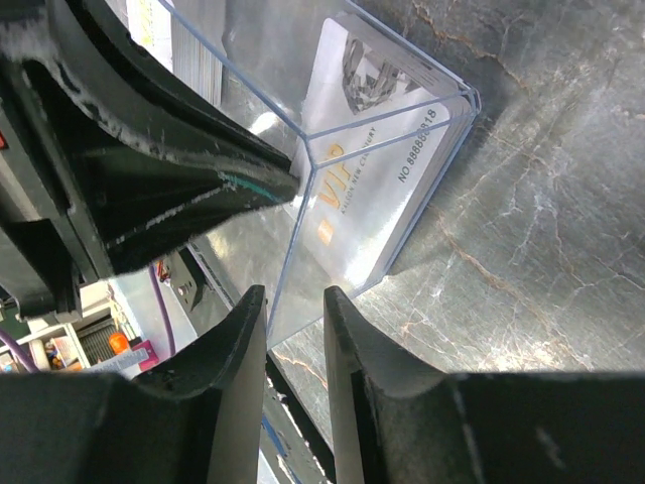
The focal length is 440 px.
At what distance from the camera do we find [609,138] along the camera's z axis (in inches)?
4.10

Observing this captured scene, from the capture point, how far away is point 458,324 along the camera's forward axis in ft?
0.535

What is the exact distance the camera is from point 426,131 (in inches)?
4.94

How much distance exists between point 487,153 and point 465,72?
0.079 ft

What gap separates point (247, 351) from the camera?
0.087 m

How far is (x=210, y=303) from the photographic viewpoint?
0.388 meters

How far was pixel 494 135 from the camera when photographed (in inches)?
4.94

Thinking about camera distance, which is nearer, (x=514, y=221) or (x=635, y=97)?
(x=635, y=97)

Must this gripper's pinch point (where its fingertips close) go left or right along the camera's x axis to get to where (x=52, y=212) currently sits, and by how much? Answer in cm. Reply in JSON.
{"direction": "left", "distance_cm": 5.9}

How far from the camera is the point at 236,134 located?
0.155 m

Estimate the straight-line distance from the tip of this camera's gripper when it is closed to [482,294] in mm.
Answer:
63

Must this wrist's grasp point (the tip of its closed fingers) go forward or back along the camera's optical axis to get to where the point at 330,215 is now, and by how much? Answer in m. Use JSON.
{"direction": "forward", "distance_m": 0.024}

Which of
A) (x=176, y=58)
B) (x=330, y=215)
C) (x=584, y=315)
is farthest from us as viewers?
(x=176, y=58)

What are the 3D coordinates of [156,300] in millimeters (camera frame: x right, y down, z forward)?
(-224, 80, 576)

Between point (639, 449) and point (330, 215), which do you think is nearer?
point (639, 449)

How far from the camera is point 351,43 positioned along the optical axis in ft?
0.439

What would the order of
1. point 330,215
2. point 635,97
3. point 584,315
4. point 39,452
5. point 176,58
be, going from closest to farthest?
point 39,452 → point 635,97 → point 584,315 → point 330,215 → point 176,58

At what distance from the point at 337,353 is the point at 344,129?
8.1 cm

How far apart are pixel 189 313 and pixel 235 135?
1.059 feet

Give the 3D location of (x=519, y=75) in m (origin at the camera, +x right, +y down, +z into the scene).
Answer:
(0.051, -0.043, 0.114)

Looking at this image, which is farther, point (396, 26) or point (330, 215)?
point (330, 215)

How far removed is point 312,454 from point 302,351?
0.102 metres

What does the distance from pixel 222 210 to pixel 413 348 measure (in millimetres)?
99

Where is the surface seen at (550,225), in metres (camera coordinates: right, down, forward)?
(0.062, -0.005, 0.122)

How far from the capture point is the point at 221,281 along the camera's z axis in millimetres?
357

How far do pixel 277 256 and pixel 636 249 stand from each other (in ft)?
0.596

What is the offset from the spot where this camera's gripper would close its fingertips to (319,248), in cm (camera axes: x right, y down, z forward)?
(0.8, -1.5, 4.2)
